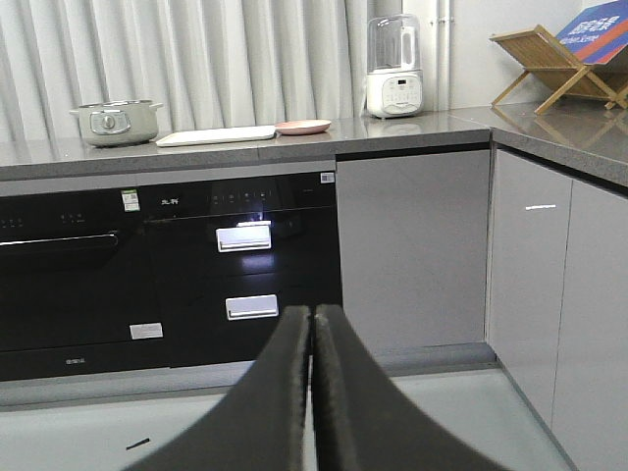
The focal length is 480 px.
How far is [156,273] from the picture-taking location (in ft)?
5.012

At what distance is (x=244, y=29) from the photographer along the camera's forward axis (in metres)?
1.892

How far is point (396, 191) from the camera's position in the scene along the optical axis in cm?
146.9

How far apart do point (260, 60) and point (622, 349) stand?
1584mm

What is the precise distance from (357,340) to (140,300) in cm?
157.6

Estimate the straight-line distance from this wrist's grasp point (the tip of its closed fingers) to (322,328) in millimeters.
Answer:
19

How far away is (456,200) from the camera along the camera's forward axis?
1483mm

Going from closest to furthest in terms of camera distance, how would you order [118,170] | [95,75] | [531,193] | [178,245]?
[531,193]
[118,170]
[178,245]
[95,75]

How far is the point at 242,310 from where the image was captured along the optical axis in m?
1.583

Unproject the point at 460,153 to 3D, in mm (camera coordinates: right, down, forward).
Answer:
(437, -199, 1437)

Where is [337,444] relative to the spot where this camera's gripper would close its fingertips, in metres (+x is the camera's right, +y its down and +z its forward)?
(0.003, 0.000, -0.054)

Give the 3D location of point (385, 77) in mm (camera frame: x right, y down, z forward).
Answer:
(265, -526, 1776)

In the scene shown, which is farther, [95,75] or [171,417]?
[95,75]

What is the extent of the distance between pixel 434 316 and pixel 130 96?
1.454 m

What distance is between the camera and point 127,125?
1577 millimetres

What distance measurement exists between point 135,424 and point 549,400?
3.966ft

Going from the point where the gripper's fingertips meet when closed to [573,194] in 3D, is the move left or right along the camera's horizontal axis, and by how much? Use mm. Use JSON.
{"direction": "right", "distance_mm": 541}

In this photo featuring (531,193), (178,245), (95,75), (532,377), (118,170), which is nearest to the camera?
(531,193)

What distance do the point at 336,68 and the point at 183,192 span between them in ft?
2.836

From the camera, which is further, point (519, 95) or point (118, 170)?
point (519, 95)

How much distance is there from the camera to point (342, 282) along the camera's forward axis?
5.126ft

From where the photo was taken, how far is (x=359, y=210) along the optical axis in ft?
4.874

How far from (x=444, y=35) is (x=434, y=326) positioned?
44.03 inches

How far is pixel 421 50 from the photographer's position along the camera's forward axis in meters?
1.930

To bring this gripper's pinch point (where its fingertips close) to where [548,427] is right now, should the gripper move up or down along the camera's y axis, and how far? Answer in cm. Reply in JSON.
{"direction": "down", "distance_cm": 48.8}

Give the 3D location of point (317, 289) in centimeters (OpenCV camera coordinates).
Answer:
(1.7, 22.3, 157.0)

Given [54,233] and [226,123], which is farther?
[226,123]
